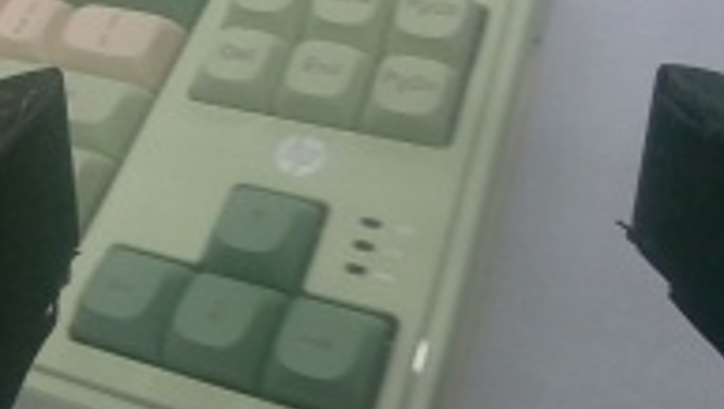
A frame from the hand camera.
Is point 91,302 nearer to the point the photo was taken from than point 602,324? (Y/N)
Y
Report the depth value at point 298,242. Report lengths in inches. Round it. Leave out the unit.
6
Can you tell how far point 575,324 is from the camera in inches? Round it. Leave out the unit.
7
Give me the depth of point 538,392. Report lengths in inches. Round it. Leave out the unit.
6
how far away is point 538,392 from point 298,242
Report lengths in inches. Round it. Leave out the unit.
2
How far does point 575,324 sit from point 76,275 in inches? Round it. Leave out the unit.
4
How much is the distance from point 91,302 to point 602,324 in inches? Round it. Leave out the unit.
4
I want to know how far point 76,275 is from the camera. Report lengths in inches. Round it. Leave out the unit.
6
